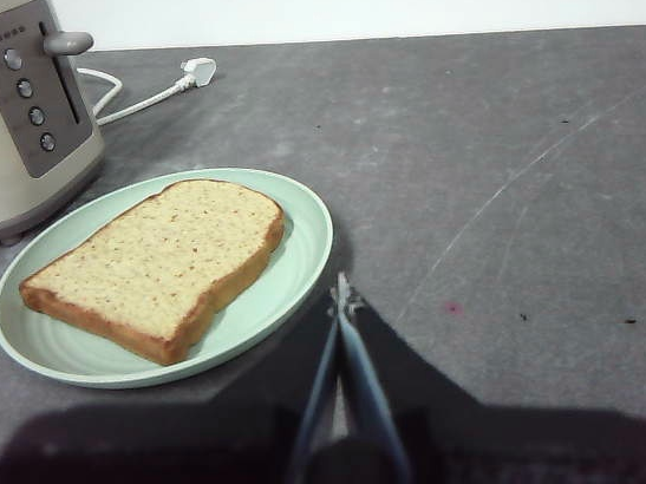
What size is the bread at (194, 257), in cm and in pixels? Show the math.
Physical size ≈ 13.8 cm
Edges: (87, 330), (275, 203)
Size in the image = √((275 − 87)² + (330 − 203)²) = 227 px
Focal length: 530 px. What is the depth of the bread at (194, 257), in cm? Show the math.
Depth = focal length × physical size / size in the image = 530 × 13.8 / 227 = 32.2 cm
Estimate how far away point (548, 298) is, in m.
0.29
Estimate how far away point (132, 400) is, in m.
0.27
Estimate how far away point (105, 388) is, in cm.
27.4
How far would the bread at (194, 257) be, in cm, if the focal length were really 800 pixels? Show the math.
Depth = focal length × physical size / size in the image = 800 × 13.8 / 227 = 48.6 cm
